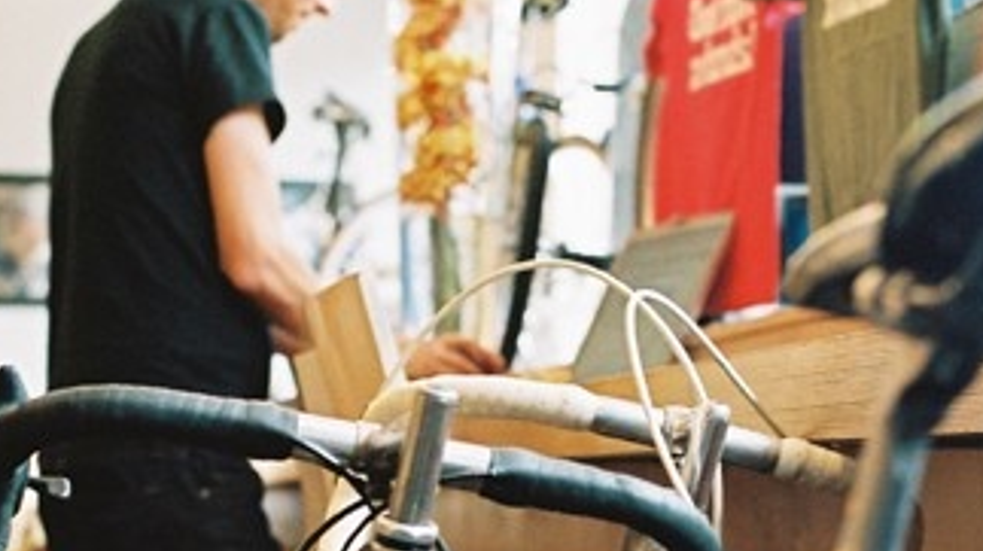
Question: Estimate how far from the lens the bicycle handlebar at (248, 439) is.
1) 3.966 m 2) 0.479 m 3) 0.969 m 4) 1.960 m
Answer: 4

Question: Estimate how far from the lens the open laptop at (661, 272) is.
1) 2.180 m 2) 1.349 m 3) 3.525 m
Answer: 3

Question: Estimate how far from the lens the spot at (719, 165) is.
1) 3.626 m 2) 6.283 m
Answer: 1

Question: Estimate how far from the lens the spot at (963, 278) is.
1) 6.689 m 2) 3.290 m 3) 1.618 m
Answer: 3

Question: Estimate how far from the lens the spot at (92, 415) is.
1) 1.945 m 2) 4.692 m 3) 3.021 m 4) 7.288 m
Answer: 1

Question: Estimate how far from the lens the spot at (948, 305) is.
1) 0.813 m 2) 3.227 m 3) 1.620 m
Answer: 3

